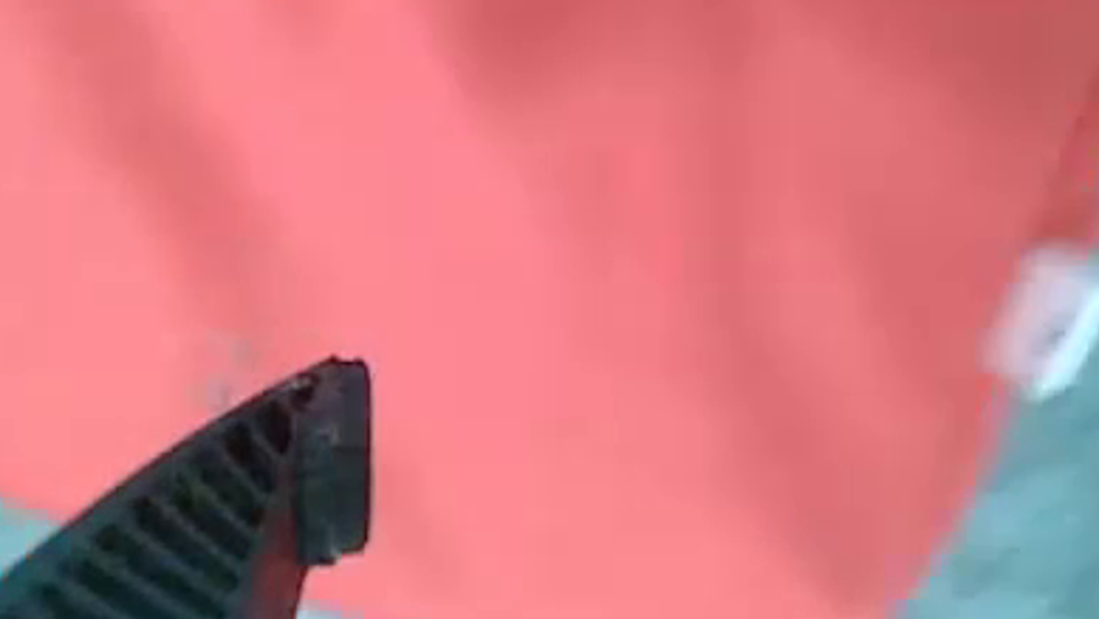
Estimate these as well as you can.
At full length, the small white tag @ (1052, 312) measures close to 2.2 centimeters.
A gripper closing on the small white tag @ (1052, 312) needs an opening of about 1.4 centimeters.
